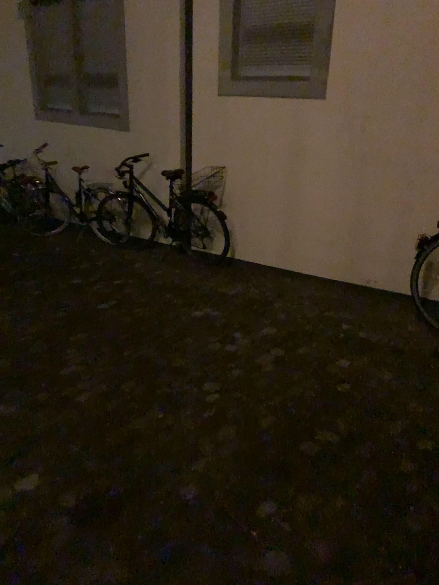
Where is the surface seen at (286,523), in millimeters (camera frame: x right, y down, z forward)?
(239, 844, 1719)

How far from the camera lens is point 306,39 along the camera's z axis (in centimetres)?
374

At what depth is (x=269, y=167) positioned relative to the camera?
417cm

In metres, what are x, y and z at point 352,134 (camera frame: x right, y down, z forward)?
(0.99, -1.12, 3.58)

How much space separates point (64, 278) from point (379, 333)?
283cm

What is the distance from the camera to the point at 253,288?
4102 millimetres

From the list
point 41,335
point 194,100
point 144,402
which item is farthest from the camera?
point 194,100

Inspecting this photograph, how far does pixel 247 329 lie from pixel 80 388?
3.98ft

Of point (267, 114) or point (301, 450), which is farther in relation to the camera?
point (267, 114)

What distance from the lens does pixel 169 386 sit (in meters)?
2.65

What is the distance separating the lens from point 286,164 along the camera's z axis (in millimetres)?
4051

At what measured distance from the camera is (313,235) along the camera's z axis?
4059 mm

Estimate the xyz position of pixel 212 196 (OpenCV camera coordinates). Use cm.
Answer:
(-6, -87, 467)

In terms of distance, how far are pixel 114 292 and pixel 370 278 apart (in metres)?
2.10

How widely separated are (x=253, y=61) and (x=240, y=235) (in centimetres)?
151

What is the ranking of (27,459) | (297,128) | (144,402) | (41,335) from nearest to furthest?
1. (27,459)
2. (144,402)
3. (41,335)
4. (297,128)

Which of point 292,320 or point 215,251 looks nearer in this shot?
point 292,320

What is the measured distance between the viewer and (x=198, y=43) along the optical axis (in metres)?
4.39

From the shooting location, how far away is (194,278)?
14.4 ft

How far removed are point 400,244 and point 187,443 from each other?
7.43ft

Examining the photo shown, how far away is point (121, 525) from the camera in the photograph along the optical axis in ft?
5.66

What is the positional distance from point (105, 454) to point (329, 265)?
8.41 ft

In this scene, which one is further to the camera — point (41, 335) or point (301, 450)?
point (41, 335)
